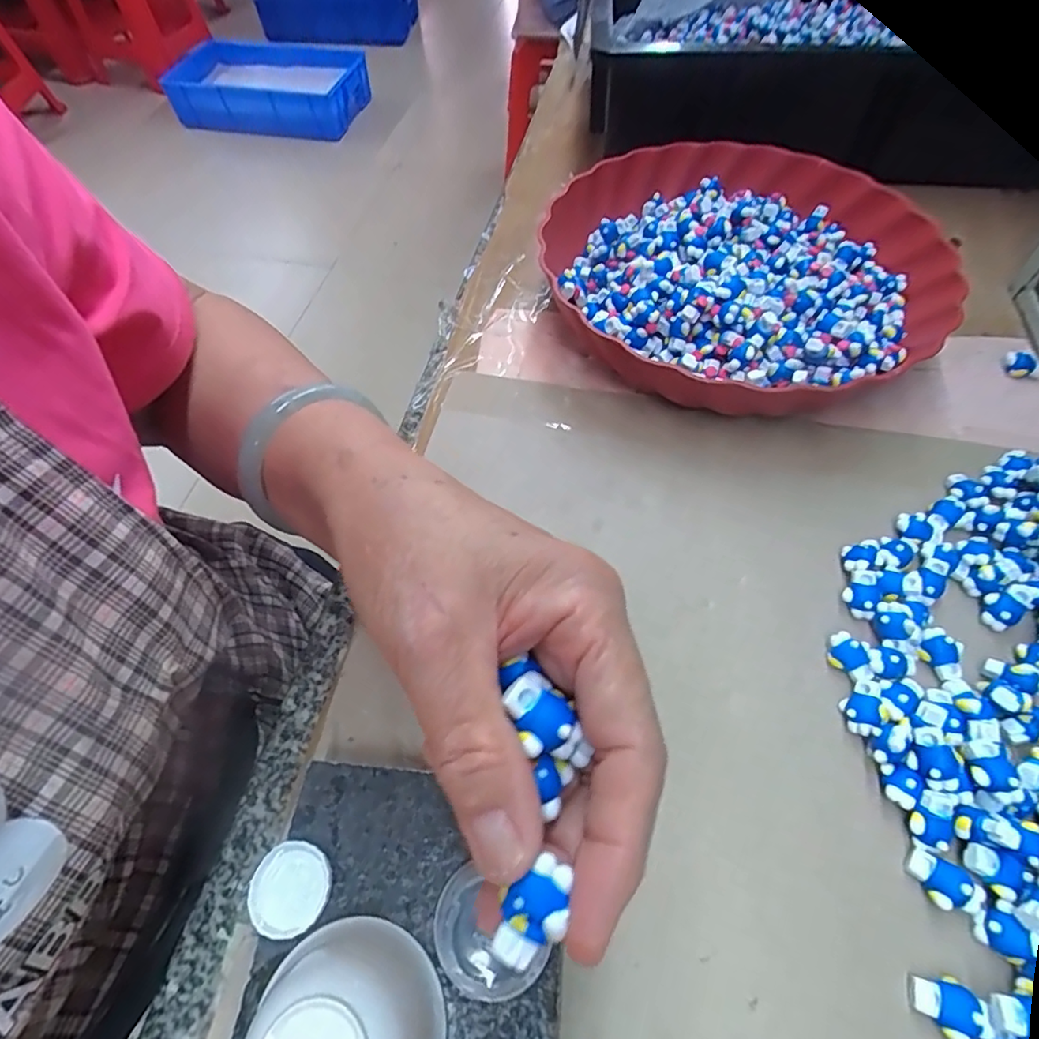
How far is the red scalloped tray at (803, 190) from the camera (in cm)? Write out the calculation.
Edge pixels: (547, 279), (966, 279)
True size ~ 27.3 cm
Apparent size = 966 - 547 = 419 px
Focal length ~ 560 px
Distance from the camera = focal length * true size / apparent size = 560 * 27.3 / 419 = 36.5 cm
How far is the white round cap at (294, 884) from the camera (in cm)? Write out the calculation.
Edge pixels: (289, 840), (289, 940)
True size ~ 3.4 cm
Apparent size = 940 - 840 = 100 px
Distance from the camera = focal length * true size / apparent size = 560 * 3.4 / 100 = 19.0 cm
